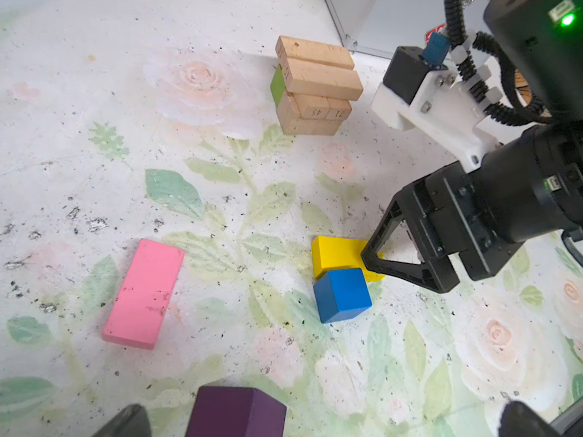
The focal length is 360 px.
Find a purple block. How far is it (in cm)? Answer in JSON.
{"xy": [238, 416], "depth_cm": 20.2}
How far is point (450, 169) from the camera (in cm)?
21.5
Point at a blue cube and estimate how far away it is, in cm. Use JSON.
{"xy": [341, 289], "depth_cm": 26.4}
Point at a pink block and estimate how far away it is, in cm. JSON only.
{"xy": [142, 300], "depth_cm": 22.0}
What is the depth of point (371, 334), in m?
0.29
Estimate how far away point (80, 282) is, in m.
0.22
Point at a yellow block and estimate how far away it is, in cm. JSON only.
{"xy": [334, 251], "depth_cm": 29.5}
